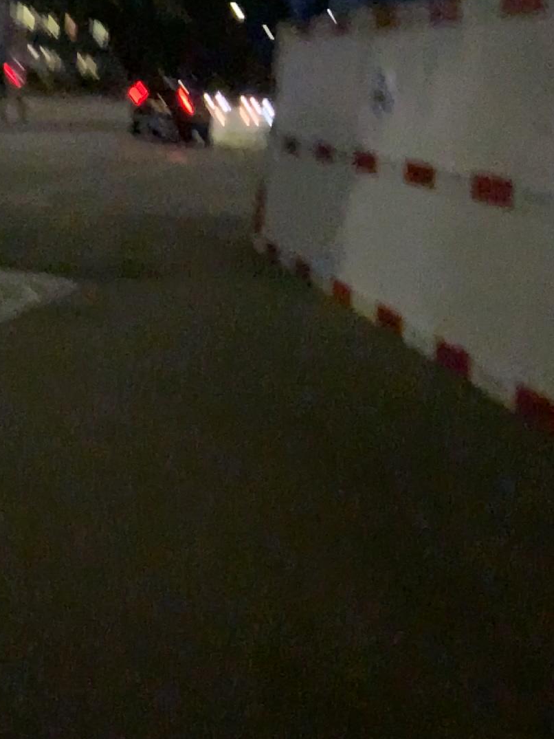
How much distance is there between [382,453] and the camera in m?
4.65

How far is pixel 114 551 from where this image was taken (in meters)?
3.36

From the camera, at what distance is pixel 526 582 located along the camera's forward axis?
352 centimetres

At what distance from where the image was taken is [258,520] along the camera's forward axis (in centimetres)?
375

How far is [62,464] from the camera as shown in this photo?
405cm

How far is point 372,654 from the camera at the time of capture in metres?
2.93

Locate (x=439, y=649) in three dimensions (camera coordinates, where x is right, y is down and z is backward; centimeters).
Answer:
(43, 75, -301)

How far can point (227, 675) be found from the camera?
2733mm

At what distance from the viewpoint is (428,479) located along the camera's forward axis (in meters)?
4.40

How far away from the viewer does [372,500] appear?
13.4ft
